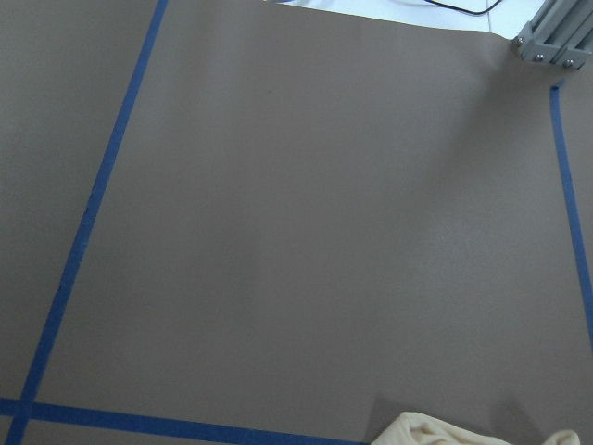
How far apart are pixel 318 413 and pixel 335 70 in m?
0.304

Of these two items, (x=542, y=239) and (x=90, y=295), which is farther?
(x=542, y=239)

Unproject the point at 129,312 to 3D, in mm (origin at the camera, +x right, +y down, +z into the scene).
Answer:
(-118, 62, 303)

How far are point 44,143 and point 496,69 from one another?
0.427m

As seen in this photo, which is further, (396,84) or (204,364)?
(396,84)

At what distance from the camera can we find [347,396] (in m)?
0.295

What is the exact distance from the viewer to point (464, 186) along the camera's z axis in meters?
0.375

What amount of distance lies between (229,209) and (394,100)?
191 millimetres

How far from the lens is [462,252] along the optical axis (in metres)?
0.350

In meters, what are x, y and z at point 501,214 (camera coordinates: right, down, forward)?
(0.175, -0.009, 0.367)

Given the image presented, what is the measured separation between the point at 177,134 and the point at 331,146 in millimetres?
133

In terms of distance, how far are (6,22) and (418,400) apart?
0.483 m

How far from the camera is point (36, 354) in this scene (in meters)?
0.287

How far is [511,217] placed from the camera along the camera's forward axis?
1.206 feet

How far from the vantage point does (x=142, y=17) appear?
418 millimetres

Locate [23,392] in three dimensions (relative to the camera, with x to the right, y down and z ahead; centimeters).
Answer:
(-17.6, 10.8, 27.7)

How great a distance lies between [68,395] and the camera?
0.279 m

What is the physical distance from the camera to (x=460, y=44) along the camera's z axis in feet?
1.465

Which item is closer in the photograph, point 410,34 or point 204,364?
point 204,364

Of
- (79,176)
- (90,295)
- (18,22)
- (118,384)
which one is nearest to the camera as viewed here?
(118,384)

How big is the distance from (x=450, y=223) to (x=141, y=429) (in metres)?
0.276

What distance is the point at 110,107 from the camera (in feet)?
1.222

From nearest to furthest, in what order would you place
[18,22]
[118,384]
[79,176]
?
[118,384] → [79,176] → [18,22]
